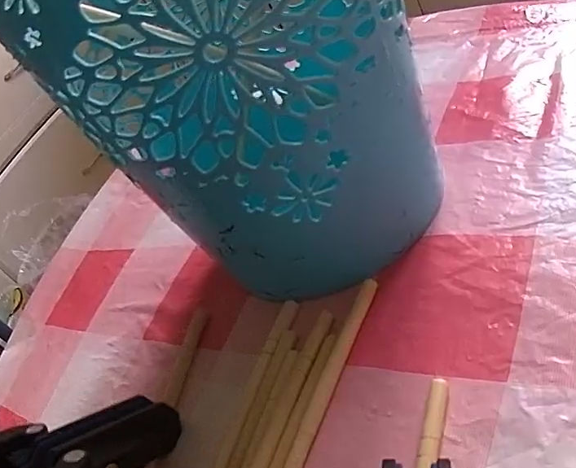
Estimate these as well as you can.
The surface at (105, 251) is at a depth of 0.31 meters.
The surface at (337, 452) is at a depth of 0.14 meters.
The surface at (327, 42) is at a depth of 0.13 meters.
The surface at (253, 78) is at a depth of 0.13 meters.
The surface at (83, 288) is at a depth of 0.29 meters.
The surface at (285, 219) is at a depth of 0.16 meters.
